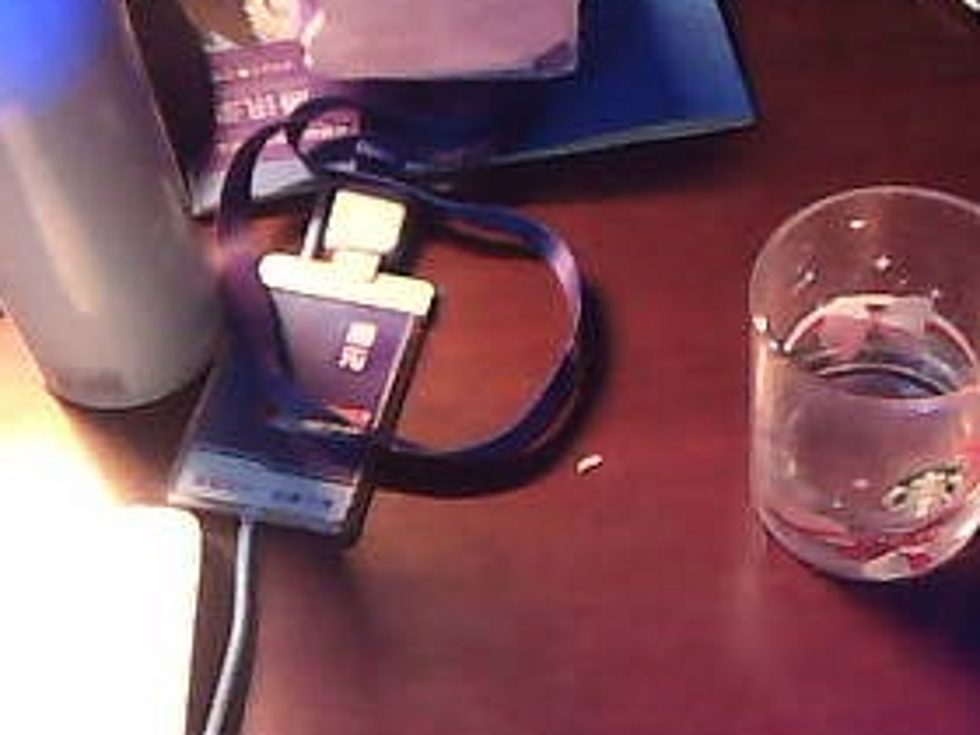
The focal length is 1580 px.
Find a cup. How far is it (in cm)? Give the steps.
Pixel: (901, 306)
Edge pixels: (899, 187), (899, 579)
Apparent span = 579 - 187 = 392 px
Real span: about 11.4 cm
Depth = focal length * real span / apparent span = 1580 * 11.4 / 392 = 45.9 cm
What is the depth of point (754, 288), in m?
0.418
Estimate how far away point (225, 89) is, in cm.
59.2
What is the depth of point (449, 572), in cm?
48.3
